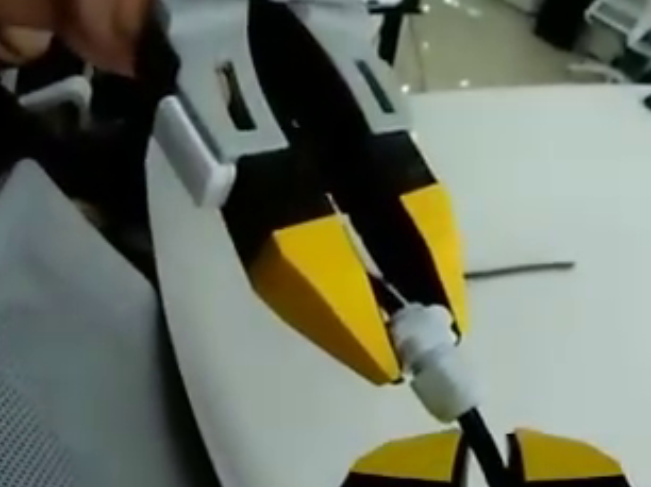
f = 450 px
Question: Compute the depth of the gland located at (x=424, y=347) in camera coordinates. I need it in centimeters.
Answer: 11.4 centimeters

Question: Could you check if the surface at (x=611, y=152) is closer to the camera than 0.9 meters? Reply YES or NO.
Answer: YES

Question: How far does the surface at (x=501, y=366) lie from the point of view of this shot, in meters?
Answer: 0.334 meters

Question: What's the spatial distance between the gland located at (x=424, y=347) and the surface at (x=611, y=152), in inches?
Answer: 25.1 inches

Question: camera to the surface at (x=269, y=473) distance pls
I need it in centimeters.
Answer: 27.6 centimeters

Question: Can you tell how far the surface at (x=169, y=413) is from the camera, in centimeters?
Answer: 30.6 centimeters

